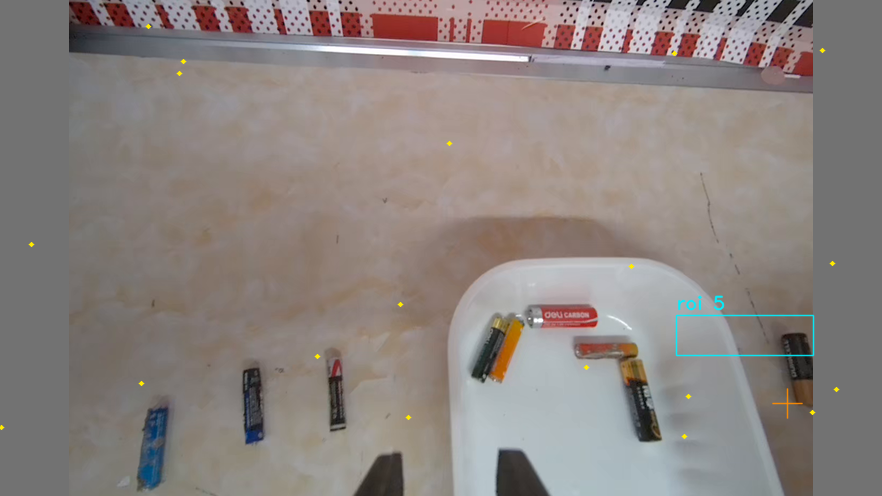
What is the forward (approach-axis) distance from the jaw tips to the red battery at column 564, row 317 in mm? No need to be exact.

approx. 153 millimeters

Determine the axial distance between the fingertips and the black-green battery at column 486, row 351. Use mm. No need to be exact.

approx. 135 millimeters

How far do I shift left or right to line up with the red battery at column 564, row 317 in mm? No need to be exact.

83 millimeters to the right

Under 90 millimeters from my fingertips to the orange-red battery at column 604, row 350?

no

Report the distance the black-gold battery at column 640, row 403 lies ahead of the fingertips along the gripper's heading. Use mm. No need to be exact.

approx. 116 millimeters

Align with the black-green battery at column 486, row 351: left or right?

right

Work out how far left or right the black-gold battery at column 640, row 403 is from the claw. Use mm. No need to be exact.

129 millimeters to the right

